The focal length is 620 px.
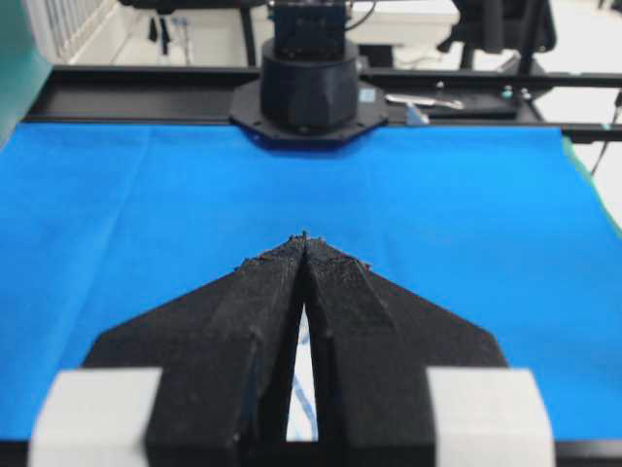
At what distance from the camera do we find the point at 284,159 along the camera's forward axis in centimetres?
72.9

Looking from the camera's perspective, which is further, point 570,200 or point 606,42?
point 606,42

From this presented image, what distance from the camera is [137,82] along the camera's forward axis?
36.39 inches

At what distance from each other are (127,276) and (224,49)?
1518 mm

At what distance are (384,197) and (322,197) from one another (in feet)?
0.219

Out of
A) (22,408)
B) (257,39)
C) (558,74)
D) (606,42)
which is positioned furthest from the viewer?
(606,42)

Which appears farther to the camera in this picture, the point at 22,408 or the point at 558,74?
the point at 558,74

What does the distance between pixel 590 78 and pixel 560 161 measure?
0.925 ft

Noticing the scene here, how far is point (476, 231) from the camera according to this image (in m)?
0.618

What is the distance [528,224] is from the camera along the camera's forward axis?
0.628 metres

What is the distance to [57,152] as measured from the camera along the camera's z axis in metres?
0.736

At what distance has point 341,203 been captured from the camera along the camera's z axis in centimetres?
65.6

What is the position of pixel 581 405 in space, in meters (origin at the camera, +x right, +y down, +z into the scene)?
(0.040, 0.025, 0.088)

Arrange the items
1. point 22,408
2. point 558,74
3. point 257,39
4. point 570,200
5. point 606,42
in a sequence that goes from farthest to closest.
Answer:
point 606,42
point 257,39
point 558,74
point 570,200
point 22,408

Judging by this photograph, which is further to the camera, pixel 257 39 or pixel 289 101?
pixel 257 39

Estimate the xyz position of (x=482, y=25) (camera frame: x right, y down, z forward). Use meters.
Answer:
(0.606, -0.675, 2.047)

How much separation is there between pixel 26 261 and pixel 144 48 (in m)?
2.380

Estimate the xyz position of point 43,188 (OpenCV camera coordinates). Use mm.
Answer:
(-280, -45, 673)

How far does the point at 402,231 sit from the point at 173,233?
0.227 m

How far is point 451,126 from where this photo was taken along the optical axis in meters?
0.793

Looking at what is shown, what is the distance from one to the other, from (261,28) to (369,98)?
75.1 centimetres

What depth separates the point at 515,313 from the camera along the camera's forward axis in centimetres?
11.0

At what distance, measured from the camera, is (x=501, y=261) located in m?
0.575
